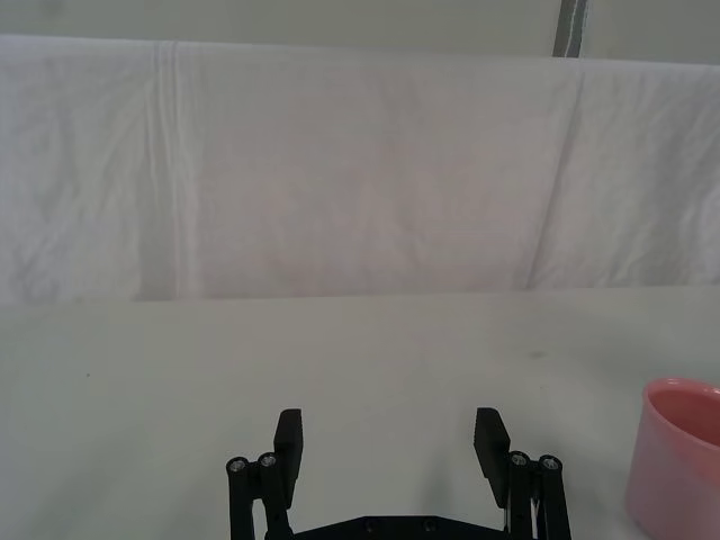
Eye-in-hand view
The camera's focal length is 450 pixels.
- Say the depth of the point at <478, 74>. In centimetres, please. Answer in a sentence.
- I'd estimate 52.8 centimeters.
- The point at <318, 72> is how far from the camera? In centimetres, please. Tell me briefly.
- Roughly 50.4 centimeters from the viewpoint.
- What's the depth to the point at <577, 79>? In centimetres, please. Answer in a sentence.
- It's roughly 54.8 centimeters from the lens.
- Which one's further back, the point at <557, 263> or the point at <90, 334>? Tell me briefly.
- Looks like the point at <557, 263>.
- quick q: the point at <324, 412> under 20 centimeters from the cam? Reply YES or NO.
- NO
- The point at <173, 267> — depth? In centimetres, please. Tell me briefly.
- Maybe 58.7 centimeters.
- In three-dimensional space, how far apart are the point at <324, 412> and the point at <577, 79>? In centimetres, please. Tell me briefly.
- About 49.5 centimeters, straight-line.
